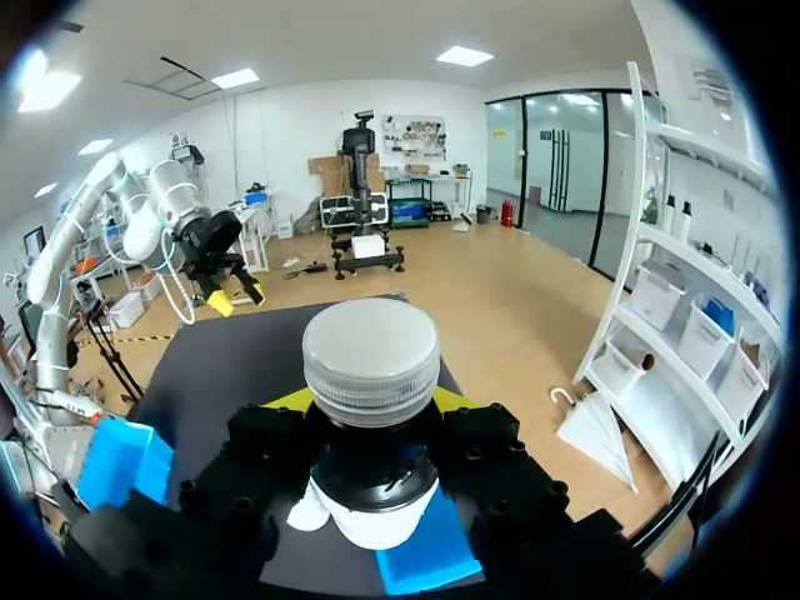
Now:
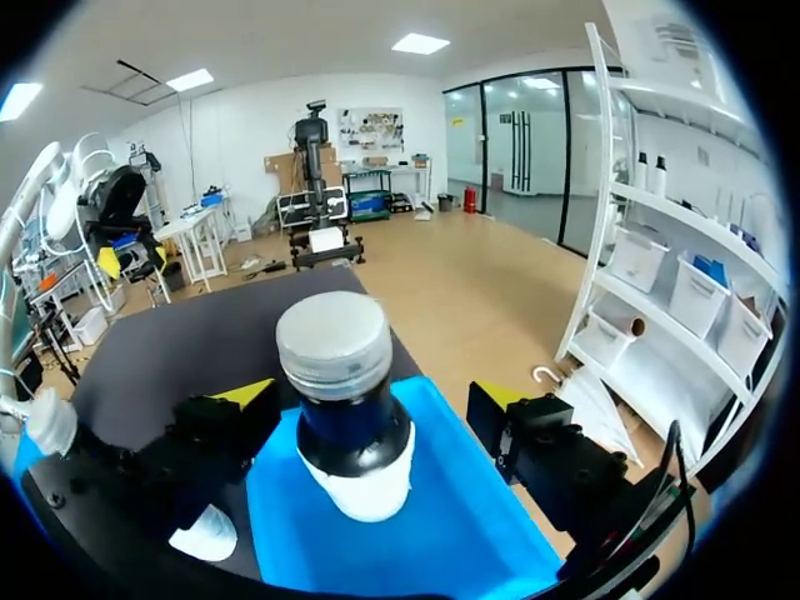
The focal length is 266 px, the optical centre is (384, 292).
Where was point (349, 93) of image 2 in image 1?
[393, 99]
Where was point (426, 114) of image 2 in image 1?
[469, 124]
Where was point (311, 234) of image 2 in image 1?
[354, 240]
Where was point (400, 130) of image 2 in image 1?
[442, 139]
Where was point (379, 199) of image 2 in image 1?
[419, 207]
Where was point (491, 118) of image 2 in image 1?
[532, 133]
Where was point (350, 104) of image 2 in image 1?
[394, 110]
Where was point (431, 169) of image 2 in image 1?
[472, 180]
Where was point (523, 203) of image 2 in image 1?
[558, 219]
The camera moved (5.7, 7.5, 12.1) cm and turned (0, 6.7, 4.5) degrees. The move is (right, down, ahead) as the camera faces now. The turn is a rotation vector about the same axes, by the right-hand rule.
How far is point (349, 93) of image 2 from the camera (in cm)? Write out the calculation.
Match in image 1: (393, 99)
Lens distortion: too large to triangulate
Depth ≈ 338.9 cm
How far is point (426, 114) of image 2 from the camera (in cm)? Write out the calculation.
Match in image 1: (469, 124)
Lens distortion: too large to triangulate
Depth ≈ 402.4 cm
